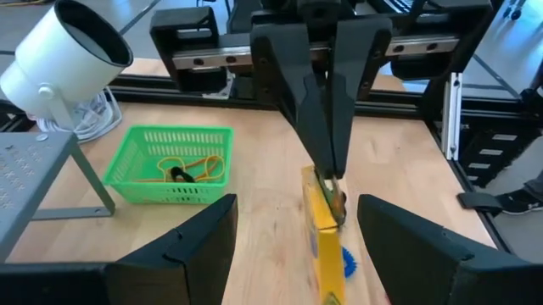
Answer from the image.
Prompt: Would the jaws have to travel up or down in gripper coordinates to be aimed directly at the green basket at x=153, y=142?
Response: Down

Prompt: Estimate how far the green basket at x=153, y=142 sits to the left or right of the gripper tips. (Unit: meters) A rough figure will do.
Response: Left: 0.20 m

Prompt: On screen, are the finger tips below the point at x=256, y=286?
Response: No

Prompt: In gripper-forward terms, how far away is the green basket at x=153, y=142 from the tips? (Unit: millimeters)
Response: ~306 mm

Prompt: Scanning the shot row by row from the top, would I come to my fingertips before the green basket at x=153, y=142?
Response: No

